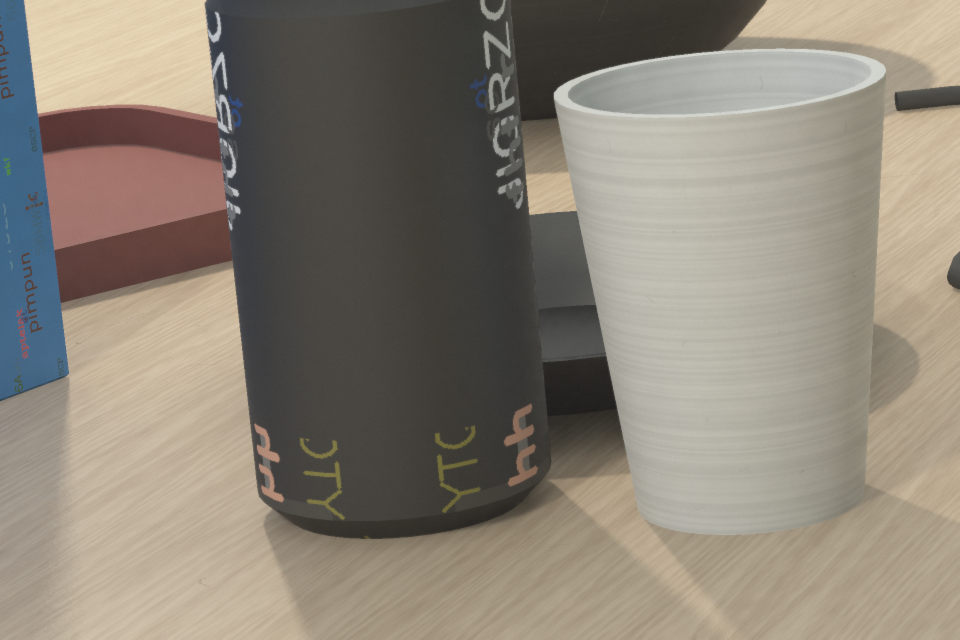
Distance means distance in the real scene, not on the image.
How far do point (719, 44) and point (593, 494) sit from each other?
0.43 meters

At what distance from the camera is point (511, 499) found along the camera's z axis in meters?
0.84

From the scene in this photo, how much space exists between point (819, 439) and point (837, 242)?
0.04 meters

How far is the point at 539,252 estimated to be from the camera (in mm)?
1020

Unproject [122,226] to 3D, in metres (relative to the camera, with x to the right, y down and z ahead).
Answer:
(-0.106, -0.028, 1.150)

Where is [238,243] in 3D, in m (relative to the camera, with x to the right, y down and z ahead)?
(-0.052, -0.017, 0.834)

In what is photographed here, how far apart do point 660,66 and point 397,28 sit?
0.07m

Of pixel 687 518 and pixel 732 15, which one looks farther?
pixel 732 15

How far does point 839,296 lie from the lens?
80.6 cm

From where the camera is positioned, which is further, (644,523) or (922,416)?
(922,416)

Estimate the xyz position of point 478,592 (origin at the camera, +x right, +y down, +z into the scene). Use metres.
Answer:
(0.000, 0.056, 0.795)

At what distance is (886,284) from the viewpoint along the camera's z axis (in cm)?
101.2

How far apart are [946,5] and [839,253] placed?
61.2 cm

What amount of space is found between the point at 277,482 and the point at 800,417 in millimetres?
117

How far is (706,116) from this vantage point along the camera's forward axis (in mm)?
784

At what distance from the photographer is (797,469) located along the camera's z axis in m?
0.81

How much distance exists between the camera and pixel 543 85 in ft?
4.05

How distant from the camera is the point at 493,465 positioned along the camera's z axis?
834 mm

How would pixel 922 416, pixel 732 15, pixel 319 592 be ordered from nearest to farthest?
pixel 319 592 < pixel 922 416 < pixel 732 15

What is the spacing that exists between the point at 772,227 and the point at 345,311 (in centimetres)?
9.4

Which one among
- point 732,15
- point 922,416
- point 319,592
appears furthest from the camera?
point 732,15

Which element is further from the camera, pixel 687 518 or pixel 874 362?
pixel 874 362

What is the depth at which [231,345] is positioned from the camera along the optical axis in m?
1.01
